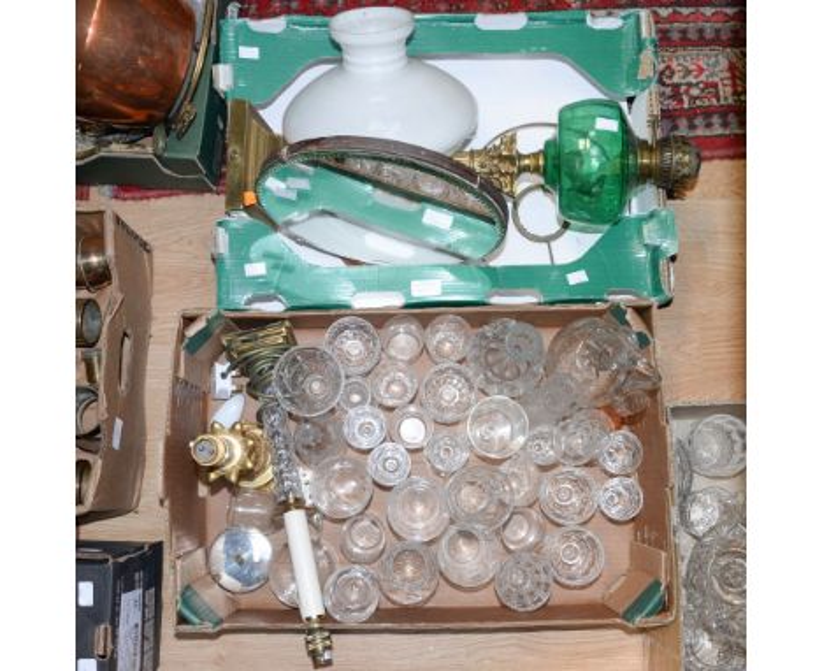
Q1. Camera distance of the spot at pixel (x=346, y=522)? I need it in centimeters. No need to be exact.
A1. 165

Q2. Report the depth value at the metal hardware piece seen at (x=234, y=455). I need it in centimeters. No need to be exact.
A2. 157

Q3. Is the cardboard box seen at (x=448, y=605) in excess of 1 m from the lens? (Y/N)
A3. Y

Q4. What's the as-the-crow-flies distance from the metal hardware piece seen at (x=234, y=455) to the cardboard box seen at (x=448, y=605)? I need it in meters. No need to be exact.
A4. 0.31

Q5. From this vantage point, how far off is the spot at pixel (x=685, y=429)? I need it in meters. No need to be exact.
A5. 1.68

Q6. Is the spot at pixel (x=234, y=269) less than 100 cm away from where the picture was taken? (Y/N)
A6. N

